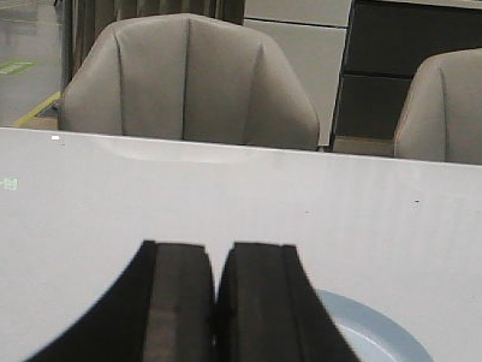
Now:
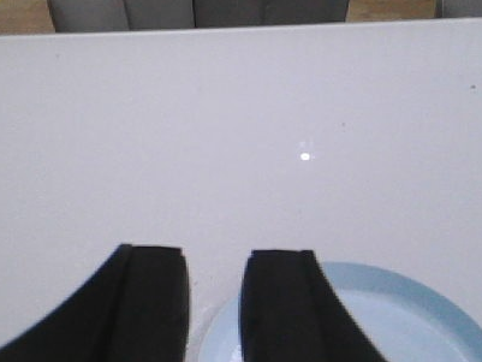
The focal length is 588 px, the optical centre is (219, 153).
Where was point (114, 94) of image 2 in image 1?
[111, 172]
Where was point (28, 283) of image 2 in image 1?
[23, 281]
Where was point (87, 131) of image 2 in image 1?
[84, 193]
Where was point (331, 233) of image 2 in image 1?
hidden
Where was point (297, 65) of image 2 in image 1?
[271, 171]
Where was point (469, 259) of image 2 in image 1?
[409, 302]
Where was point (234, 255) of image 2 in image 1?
hidden
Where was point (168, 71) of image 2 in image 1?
[160, 163]
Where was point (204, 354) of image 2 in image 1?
hidden
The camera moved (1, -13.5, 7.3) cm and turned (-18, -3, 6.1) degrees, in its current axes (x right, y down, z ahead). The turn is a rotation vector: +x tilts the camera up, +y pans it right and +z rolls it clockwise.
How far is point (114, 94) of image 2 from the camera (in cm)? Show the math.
Same point in image 1: (111, 172)
Lens distortion: small
Corrected for the turn = (111, 172) rotated by (18, 3, -6.1) degrees = (132, -6)
Parallax in y = -6 - 94 = -100 px
Pixels from centre = -6 - 153 = -159 px
Depth = (focal length * move down - pixels from centre * move ahead) / parallax = (588 * (-13.5) - (-159) * 7.3) / (-100) = (-7938 - (-1160.7)) / (-100) = -6777.3 / (-100) = 67.8 cm
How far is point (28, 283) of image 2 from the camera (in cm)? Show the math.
Same point in image 1: (23, 281)
Lens distortion: small
Corrected for the turn = (23, 281) rotated by (18, 3, -6.1) degrees = (65, 112)
Parallax in y = 112 - 283 = -171 px
Pixels from centre = 112 - 153 = -41 px
Depth = (focal length * move down - pixels from centre * move ahead) / parallax = (588 * (-13.5) - (-41) * 7.3) / (-171) = (-7938 - (-299.3)) / (-171) = -7638.7 / (-171) = 44.7 cm
